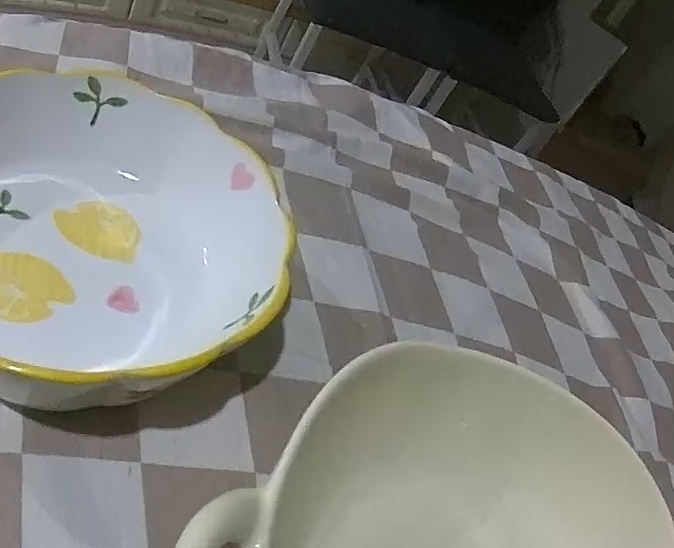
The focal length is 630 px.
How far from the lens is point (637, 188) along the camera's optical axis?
272.4 centimetres

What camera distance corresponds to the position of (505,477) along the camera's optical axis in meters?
0.21

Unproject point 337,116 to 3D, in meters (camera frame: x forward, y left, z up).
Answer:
(0.373, -0.002, 0.096)

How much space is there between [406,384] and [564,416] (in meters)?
0.07

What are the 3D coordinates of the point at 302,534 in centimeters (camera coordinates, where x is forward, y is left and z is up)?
(16.7, 0.9, -7.4)

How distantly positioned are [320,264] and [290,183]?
0.171 feet

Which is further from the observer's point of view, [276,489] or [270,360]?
[270,360]

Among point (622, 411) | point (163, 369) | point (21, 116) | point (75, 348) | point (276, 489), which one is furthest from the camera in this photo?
point (622, 411)

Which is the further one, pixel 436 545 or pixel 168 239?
pixel 168 239

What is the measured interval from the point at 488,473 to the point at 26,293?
174mm

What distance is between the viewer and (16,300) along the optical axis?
19.1cm

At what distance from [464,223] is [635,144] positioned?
9.336 ft

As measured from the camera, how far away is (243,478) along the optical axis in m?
0.20

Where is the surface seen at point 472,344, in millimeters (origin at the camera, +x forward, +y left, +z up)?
(301, -66, -32)

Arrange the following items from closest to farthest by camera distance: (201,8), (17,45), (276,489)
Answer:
(276,489), (17,45), (201,8)

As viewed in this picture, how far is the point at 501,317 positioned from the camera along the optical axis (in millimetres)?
329

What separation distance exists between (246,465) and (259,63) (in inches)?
10.70

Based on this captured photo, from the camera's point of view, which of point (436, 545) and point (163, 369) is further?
point (436, 545)

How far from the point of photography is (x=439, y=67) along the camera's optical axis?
161.3cm

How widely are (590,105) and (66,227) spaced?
2815mm

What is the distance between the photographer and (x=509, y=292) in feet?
1.14

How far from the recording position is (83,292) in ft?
0.68

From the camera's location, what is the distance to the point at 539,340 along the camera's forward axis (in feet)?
1.10
